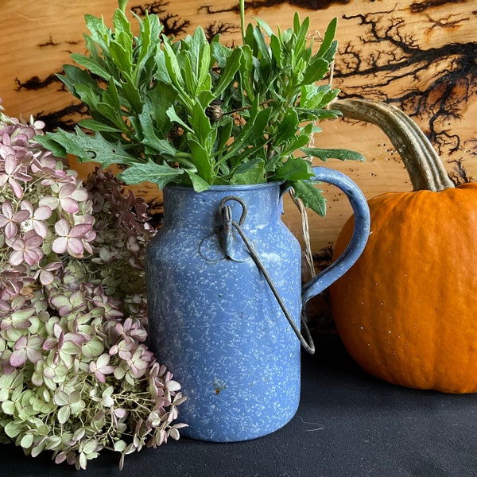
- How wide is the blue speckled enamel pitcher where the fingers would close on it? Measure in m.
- 0.114 metres
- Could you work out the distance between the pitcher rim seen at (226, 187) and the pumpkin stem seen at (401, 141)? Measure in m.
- 0.201 metres
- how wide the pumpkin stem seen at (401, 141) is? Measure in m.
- 0.026 metres
